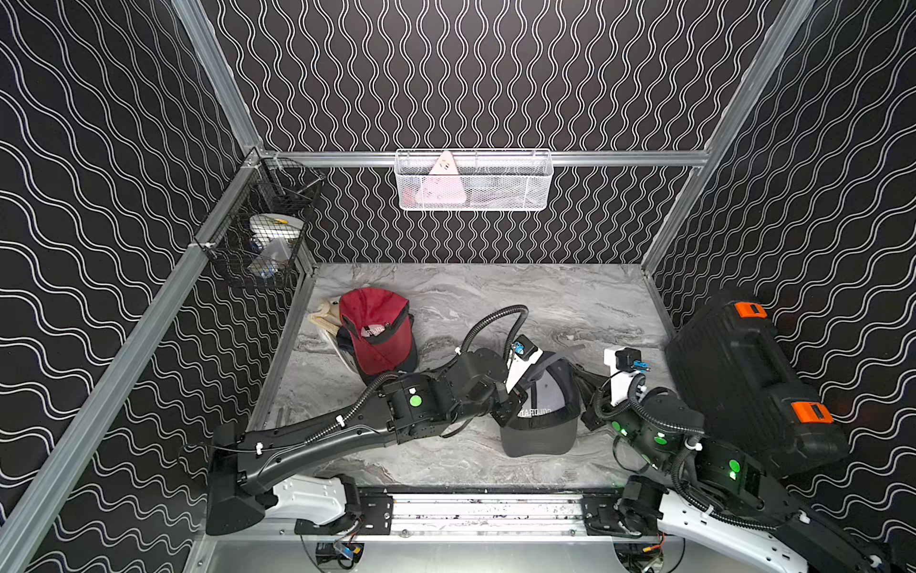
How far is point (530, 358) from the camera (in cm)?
56.7
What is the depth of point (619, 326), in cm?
107.8
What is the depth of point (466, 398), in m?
0.491
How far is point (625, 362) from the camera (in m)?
0.541
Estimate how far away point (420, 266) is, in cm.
123.0
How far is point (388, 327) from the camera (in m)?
0.941
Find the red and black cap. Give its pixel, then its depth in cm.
(377, 325), 95.3 cm
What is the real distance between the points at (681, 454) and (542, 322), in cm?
63.7
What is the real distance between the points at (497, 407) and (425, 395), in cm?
14.3
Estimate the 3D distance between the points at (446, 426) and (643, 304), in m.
0.898
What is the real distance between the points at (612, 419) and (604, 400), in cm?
3.2
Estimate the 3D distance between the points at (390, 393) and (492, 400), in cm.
16.6
